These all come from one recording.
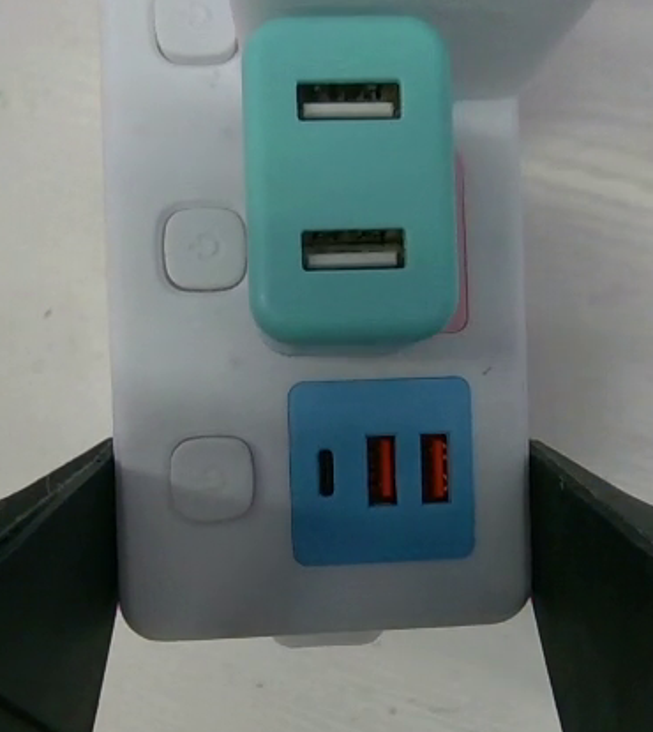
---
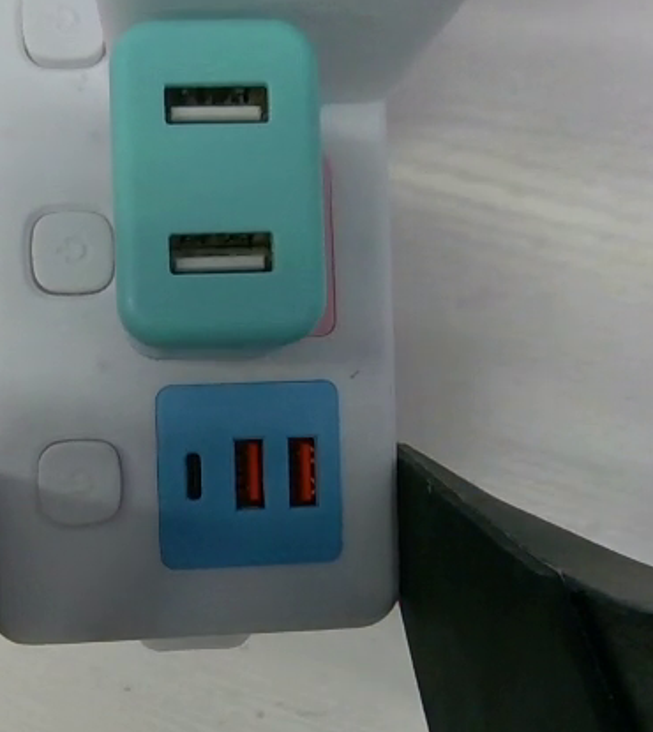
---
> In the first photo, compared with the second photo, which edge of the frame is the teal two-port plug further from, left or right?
Left
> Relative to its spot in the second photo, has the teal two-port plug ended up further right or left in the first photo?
Right
